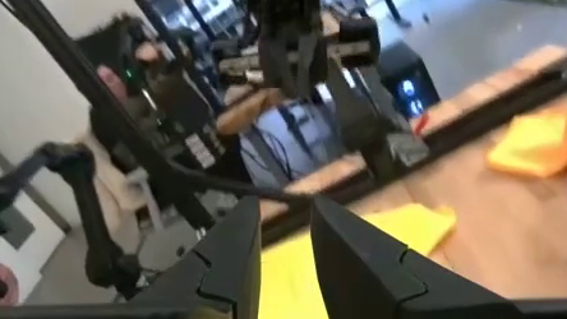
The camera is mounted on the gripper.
true distance the spot at <299, 139> to the spot at <281, 13>: 2.51 metres
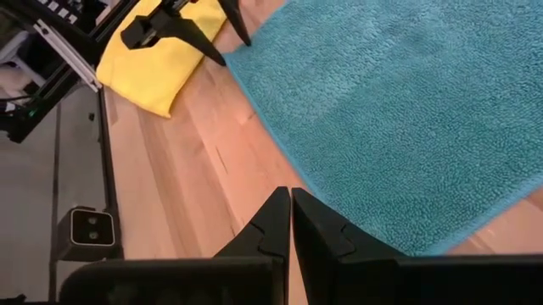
true distance the spot at <493, 236> to the spot at <325, 252>: 0.14 metres
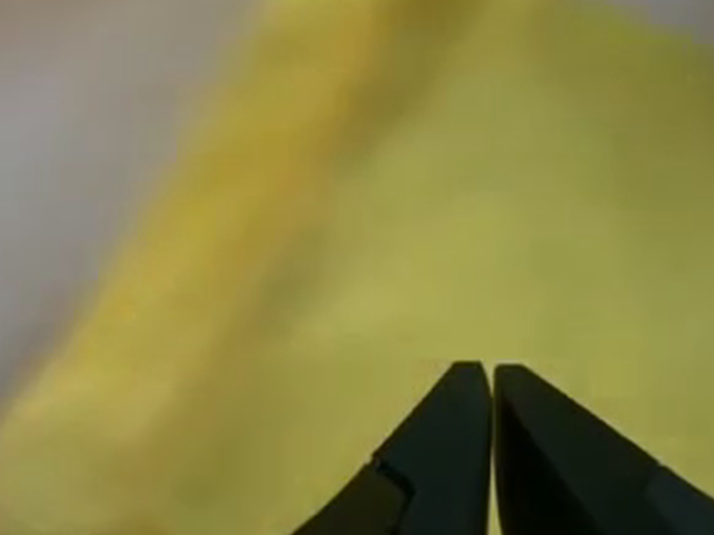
true distance the spot at <511, 173> to the spot at <376, 514>: 0.12 metres
